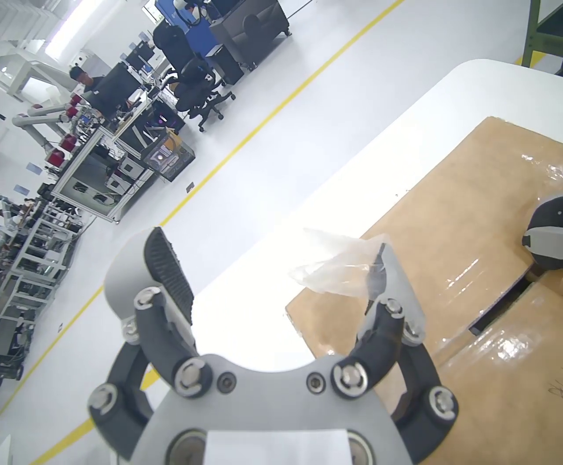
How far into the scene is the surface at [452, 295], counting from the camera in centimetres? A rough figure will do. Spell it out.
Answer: sixteen centimetres
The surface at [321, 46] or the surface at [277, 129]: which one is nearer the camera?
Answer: the surface at [277, 129]
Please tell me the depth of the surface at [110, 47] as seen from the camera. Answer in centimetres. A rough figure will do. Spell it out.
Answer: four hundred twenty-six centimetres
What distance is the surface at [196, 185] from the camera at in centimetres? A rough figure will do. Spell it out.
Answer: two hundred twenty-seven centimetres
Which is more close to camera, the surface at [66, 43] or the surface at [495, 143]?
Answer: the surface at [495, 143]
